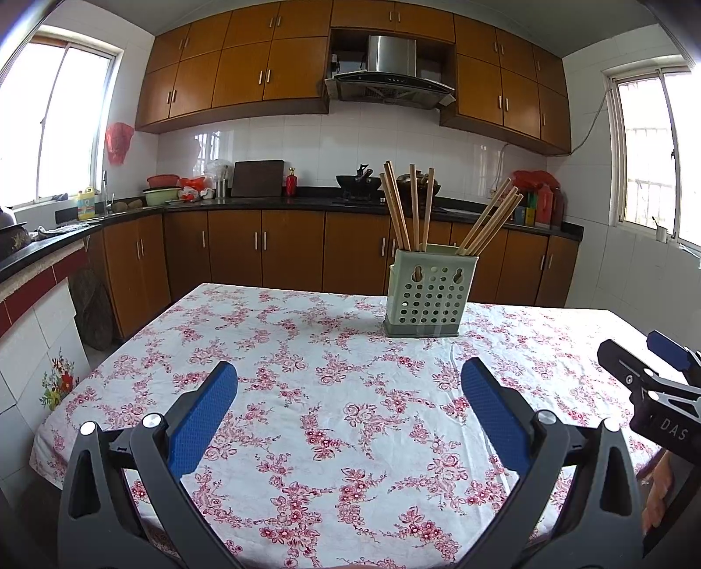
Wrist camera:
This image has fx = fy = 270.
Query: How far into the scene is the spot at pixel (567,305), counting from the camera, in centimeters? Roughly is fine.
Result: 162cm
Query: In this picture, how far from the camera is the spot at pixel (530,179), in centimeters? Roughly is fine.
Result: 169cm
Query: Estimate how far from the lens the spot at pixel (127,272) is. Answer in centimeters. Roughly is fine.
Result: 116cm
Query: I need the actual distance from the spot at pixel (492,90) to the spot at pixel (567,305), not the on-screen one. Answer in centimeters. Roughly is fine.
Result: 171cm
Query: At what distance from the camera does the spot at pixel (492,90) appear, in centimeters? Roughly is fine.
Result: 134cm
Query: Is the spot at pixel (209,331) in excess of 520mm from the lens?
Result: no
